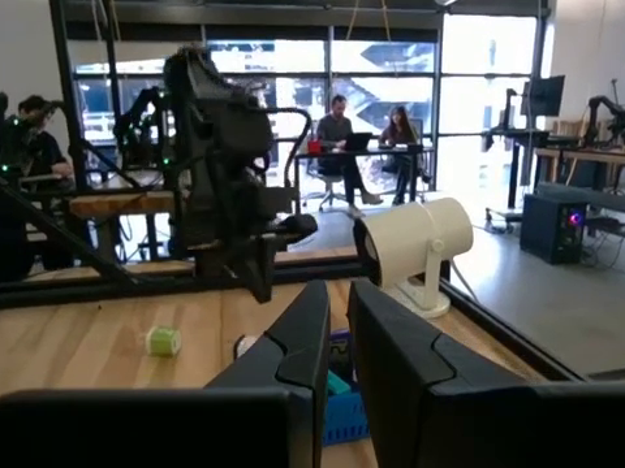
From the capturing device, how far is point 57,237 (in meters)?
0.655

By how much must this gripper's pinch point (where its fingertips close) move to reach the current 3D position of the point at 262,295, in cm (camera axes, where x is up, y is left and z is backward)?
(-5.9, 7.1, -41.4)

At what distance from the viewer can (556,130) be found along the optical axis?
370.3 cm

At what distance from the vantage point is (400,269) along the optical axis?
1.960 ft

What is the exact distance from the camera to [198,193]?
45.4cm

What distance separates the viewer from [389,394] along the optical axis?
0.244 ft

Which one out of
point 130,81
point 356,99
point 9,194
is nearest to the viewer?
point 9,194

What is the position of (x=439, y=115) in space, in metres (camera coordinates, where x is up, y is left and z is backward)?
(1.263, -1.345, -4.494)

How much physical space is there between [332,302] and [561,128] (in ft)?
12.597

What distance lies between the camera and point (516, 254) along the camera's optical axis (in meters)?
3.338

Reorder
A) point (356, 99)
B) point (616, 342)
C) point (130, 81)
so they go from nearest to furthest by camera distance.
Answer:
point (616, 342), point (130, 81), point (356, 99)

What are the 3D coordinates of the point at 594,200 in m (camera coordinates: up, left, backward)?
(0.235, -1.998, -3.009)

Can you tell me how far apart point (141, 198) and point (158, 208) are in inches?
2.90

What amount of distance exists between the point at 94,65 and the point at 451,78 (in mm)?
3391

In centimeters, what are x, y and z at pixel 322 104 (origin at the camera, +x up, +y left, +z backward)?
(132.0, -9.9, -430.7)

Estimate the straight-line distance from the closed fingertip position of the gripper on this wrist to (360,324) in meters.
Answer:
0.018

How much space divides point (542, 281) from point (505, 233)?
43.79 inches

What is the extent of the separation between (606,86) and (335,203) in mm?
2617

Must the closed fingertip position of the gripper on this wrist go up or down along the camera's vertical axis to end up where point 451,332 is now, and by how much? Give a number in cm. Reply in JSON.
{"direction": "down", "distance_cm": 11.4}

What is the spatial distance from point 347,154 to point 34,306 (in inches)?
132.35

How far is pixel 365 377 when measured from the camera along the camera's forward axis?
91 mm

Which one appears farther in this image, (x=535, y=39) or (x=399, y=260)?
(x=535, y=39)

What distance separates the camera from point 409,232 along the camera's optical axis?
59.2 centimetres

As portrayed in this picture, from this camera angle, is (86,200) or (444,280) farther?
(86,200)

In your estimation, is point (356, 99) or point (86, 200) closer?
point (86, 200)

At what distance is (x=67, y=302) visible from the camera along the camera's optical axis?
2.217 feet

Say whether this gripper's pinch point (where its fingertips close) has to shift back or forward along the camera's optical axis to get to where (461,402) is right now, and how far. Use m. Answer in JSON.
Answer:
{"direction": "back", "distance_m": 0.060}
